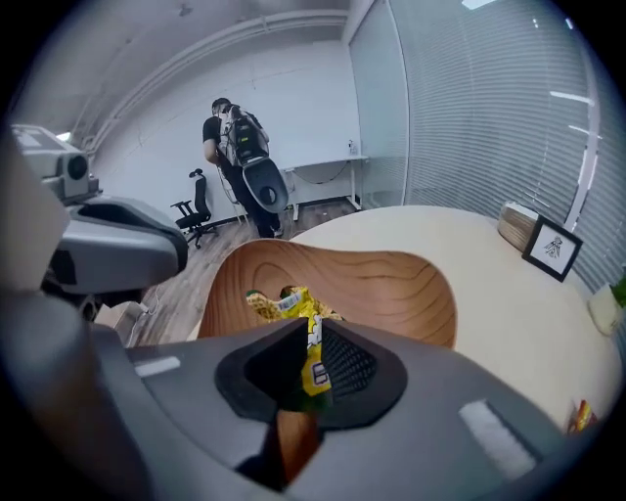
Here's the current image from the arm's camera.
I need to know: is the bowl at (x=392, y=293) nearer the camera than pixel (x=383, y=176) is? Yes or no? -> yes
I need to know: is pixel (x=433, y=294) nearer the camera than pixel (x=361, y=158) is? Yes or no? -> yes
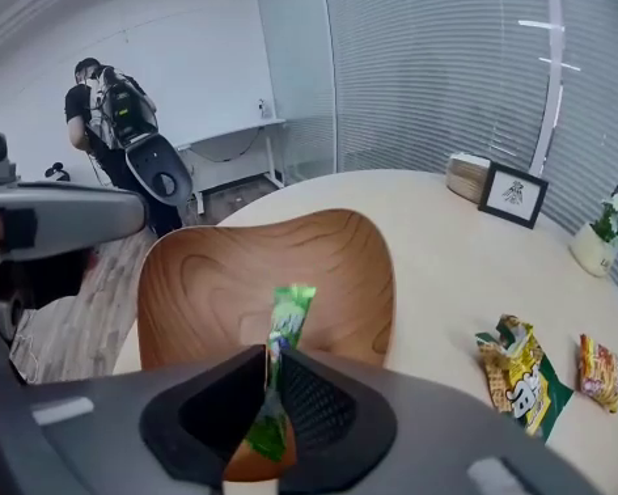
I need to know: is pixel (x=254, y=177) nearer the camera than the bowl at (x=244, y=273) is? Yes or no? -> no
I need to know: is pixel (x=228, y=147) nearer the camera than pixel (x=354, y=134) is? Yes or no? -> no
